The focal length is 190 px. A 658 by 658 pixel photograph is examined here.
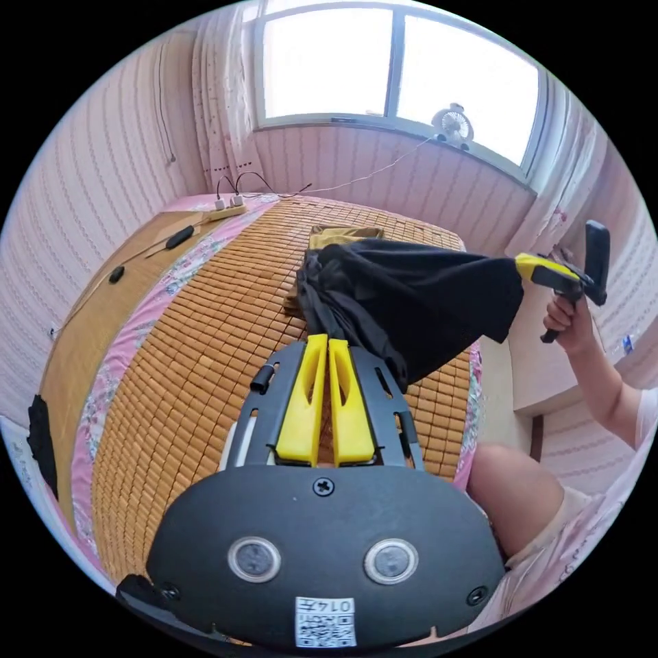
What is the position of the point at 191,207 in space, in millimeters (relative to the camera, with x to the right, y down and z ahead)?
(-832, -752, 807)

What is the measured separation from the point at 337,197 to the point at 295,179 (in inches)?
13.02

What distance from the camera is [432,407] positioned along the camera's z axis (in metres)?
0.31

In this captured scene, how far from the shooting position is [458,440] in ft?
0.91

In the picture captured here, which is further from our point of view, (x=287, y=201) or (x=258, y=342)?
(x=287, y=201)

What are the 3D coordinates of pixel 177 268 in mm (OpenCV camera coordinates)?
(-527, -226, 510)

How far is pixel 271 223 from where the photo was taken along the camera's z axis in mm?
623

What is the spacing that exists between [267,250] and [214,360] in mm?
356

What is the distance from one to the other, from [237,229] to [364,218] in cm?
47.9

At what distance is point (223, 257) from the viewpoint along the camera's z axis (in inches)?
20.58

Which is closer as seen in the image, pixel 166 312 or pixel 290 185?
pixel 166 312

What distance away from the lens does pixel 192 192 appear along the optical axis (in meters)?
1.03

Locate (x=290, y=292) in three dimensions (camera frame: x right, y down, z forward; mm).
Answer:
(-95, -96, 424)

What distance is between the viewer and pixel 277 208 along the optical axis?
0.69 metres

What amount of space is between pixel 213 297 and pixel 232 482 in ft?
1.66

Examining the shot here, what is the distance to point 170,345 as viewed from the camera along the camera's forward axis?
0.36 m

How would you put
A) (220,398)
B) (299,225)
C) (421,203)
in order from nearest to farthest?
(220,398) → (299,225) → (421,203)

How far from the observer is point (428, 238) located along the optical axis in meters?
0.60

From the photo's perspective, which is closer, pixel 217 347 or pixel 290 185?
pixel 217 347

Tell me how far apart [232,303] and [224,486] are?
1.493 ft

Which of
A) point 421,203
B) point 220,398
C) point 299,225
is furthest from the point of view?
point 421,203

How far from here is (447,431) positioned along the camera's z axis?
0.29m

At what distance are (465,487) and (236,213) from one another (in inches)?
44.90
